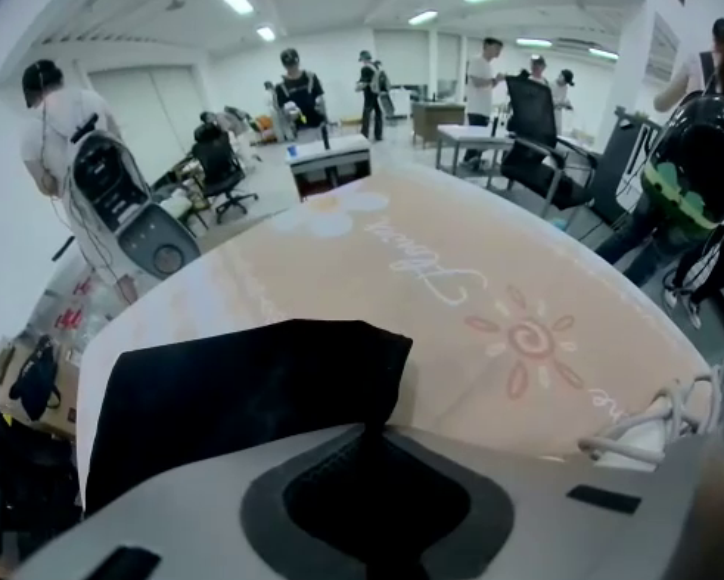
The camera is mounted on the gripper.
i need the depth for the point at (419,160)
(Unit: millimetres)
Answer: 3017 millimetres
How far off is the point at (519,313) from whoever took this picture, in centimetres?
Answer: 18.1 centimetres
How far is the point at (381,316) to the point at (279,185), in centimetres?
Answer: 345.5 centimetres
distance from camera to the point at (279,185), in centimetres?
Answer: 303.7 centimetres
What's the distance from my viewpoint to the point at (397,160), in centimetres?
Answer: 307.0 centimetres
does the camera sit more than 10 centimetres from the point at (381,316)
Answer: yes
